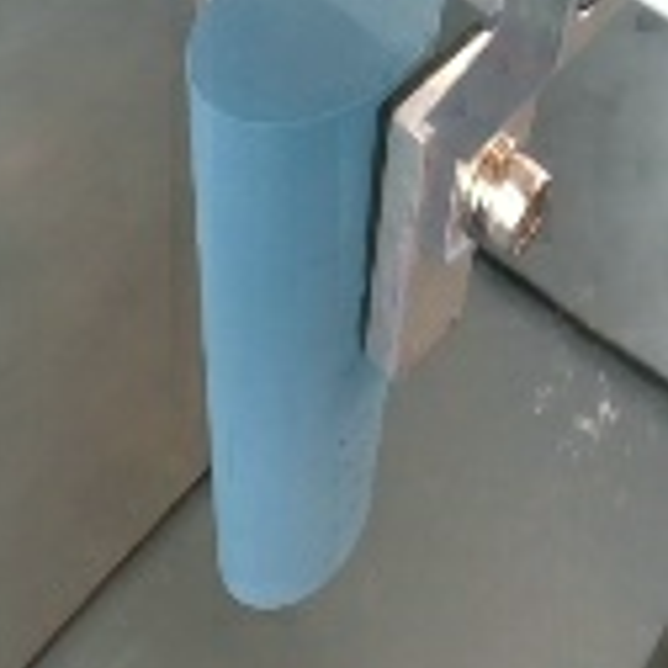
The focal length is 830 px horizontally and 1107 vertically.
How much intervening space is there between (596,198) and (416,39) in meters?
0.378

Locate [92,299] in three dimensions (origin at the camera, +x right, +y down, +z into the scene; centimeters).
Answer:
(-11.4, -1.2, 38.7)

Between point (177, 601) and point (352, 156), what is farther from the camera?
point (177, 601)

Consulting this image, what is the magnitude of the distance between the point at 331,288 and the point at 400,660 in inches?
10.75

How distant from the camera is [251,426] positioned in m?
0.151

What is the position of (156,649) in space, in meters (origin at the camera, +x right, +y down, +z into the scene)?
(-0.082, 0.110, 0.373)

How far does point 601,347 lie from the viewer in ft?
1.577

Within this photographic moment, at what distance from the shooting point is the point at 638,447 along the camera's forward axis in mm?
444

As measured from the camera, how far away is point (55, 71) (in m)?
0.381

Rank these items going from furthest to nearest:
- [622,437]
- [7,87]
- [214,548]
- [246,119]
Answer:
1. [622,437]
2. [214,548]
3. [7,87]
4. [246,119]

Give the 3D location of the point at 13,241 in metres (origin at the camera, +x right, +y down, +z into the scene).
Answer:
(-0.143, -0.031, 0.365)

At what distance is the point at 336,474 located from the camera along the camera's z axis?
16.3cm

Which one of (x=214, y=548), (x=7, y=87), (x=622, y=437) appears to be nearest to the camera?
(x=7, y=87)

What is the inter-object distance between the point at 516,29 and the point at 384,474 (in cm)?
33.1

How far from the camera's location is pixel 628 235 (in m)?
0.471

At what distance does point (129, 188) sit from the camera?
0.400m

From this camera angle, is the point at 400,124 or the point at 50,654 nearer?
the point at 400,124

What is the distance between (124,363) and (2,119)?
0.324ft

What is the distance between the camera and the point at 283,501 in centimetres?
16.2

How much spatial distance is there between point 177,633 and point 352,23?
0.298m

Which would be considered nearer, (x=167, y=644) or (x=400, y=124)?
(x=400, y=124)

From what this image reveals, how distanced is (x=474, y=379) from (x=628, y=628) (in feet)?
0.423

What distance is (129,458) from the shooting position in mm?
395
